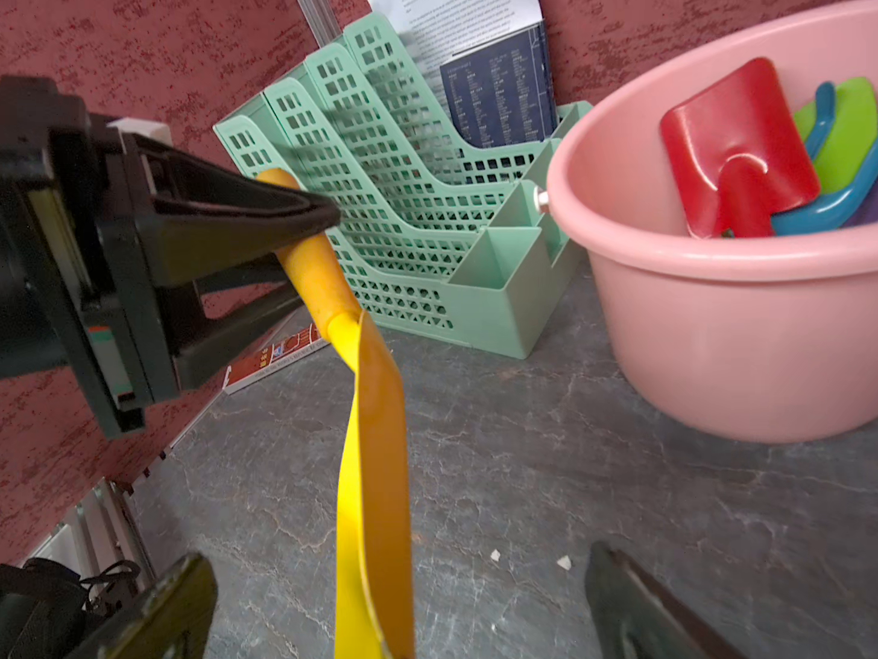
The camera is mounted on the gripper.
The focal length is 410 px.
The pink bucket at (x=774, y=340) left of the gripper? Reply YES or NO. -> NO
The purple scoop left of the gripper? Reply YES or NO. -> NO
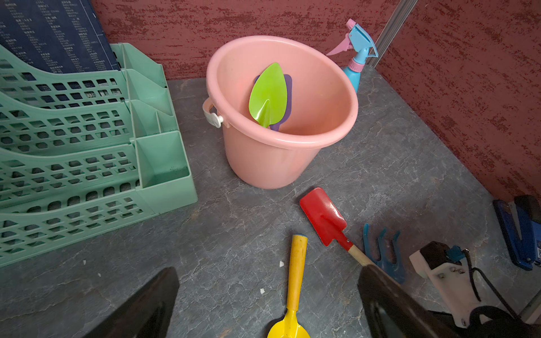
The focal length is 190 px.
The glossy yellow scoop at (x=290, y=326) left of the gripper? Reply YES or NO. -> NO
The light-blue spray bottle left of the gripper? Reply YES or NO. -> NO
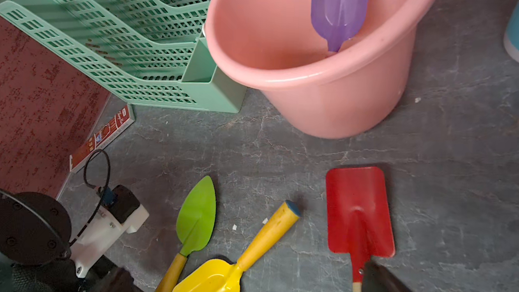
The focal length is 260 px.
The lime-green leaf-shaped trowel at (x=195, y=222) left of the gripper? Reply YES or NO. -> YES
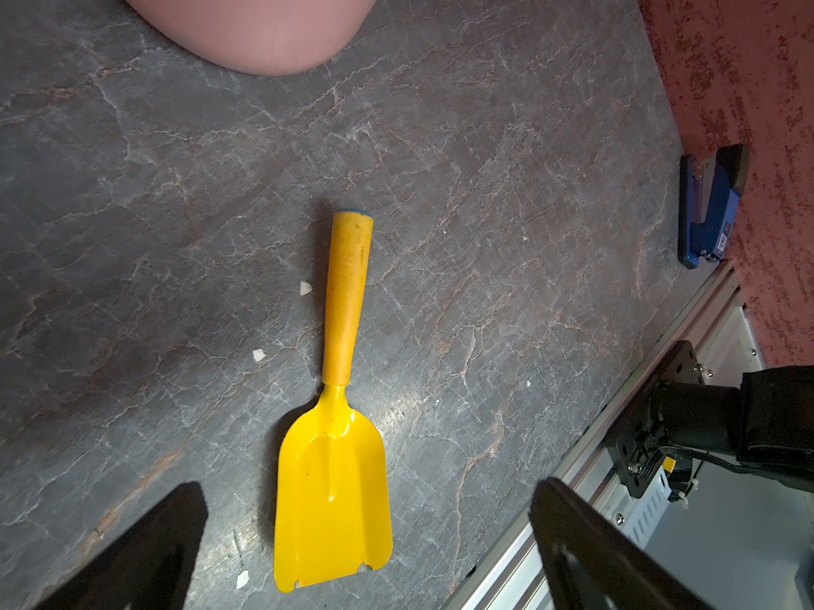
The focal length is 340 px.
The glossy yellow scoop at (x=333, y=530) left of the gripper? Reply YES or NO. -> YES
